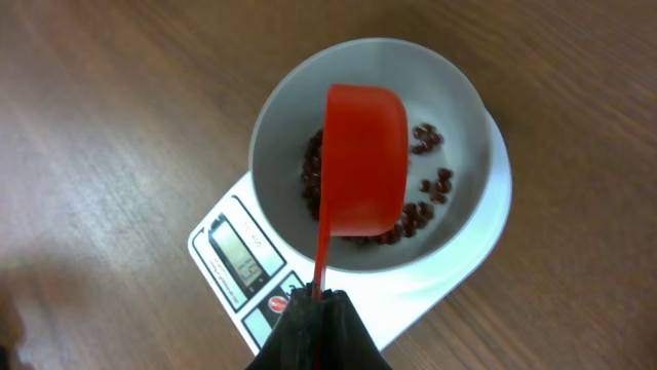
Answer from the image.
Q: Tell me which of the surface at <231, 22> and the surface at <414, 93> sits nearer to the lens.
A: the surface at <414, 93>
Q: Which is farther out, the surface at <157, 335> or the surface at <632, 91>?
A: the surface at <157, 335>
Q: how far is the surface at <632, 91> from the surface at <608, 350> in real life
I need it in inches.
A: 6.3 inches
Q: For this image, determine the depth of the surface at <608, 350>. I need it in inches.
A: 7.4 inches
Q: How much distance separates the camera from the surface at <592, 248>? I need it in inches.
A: 7.9 inches
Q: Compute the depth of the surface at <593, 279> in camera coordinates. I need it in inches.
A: 7.8 inches
